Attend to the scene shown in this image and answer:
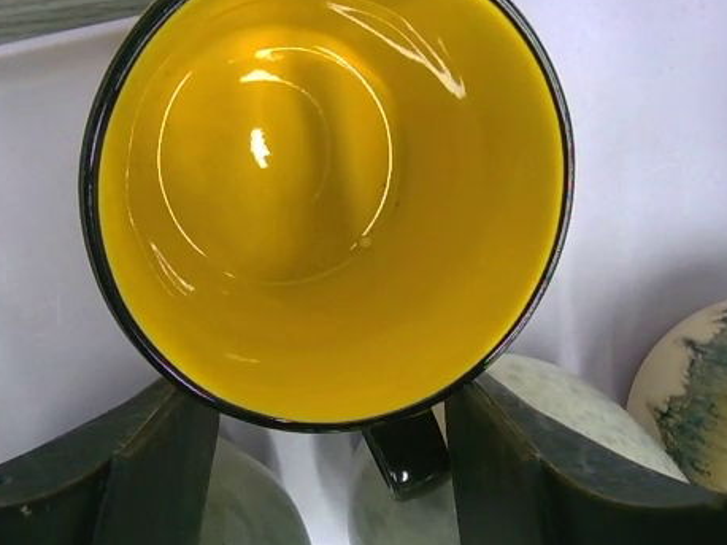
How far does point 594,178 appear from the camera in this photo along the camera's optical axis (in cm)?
22.0

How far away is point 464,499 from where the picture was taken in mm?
119

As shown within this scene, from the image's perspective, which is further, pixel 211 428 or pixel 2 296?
pixel 2 296

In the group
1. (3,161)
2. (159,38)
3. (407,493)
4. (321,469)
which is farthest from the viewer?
(321,469)

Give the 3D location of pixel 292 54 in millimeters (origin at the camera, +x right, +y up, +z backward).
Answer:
(-18, 55, -159)

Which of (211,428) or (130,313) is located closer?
(130,313)

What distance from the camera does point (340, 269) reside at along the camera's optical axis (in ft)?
0.601

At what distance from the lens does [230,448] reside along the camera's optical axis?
18.4 cm

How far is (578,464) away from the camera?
8.3cm

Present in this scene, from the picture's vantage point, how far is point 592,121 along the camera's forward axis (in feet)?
0.703

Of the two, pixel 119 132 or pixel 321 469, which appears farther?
pixel 321 469

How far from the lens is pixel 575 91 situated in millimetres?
210

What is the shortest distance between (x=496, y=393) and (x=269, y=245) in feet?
0.293

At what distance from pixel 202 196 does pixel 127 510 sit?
0.349 ft

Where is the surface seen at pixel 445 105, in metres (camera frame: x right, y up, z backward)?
(0.018, 0.036, -0.138)

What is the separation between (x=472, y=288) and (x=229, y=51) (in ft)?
0.281

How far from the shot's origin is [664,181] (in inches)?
9.00

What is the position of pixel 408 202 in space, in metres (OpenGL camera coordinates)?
(0.012, 0.018, -0.165)

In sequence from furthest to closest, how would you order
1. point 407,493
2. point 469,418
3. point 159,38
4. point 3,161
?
point 3,161 > point 407,493 > point 469,418 > point 159,38

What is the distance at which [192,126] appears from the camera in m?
0.166

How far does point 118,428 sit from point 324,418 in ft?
0.125

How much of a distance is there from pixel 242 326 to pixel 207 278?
0.025 metres

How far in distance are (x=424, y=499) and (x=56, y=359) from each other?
11.7 cm
